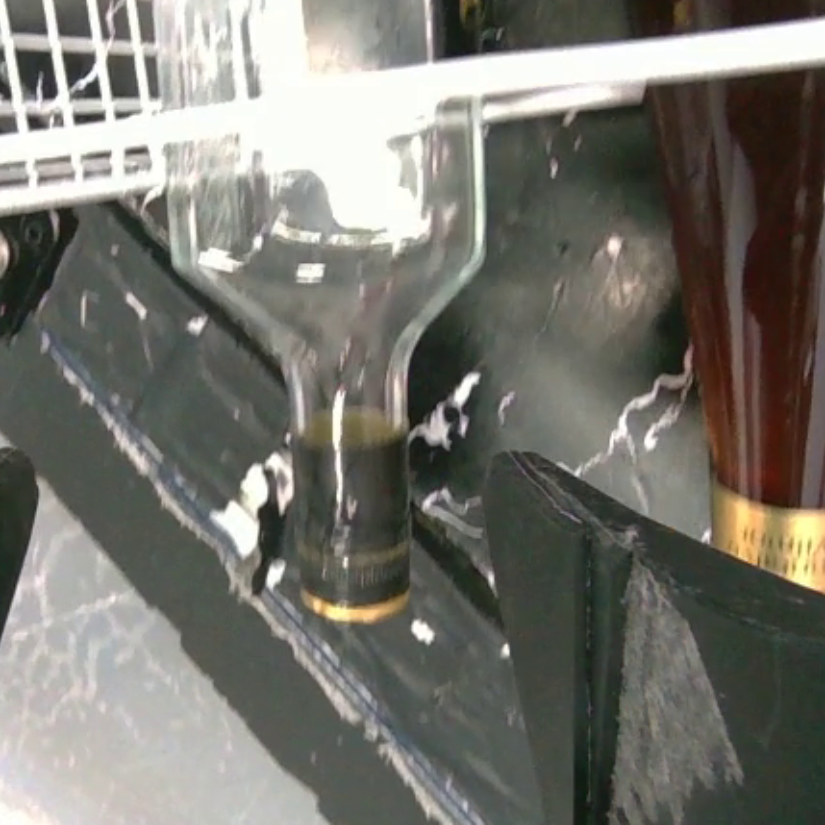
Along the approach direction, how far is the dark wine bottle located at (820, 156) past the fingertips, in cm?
It's 3 cm.
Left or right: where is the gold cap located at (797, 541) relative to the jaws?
Right, I think.
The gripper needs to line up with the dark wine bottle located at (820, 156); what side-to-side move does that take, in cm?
Probably 9 cm to the right.
